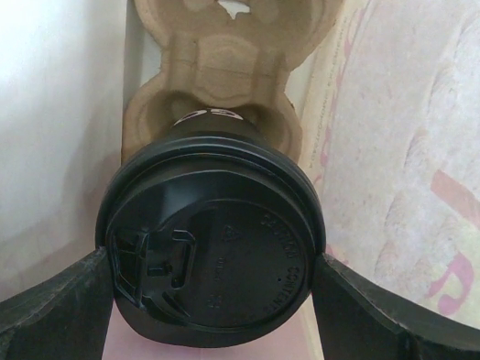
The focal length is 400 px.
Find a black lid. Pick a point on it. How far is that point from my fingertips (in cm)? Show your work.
Where the fingertips would meet: pixel (212, 254), depth ~ 14.9 cm
Black lid: pixel (210, 234), depth ~ 13.4 cm
Forward = object depth - fingertip depth = 13.4 - 14.9 = -1.5 cm
Right of the fingertips ~ 0.0 cm
Down from the fingertips ~ -0.9 cm
Straight-line distance = sqrt(forward**2 + right**2 + down**2) = sqrt((-1.5)**2 + 0.0**2 + (-0.9)**2) = 1.7 cm
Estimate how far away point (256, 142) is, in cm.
13.5
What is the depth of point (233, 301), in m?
0.147
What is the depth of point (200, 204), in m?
0.129
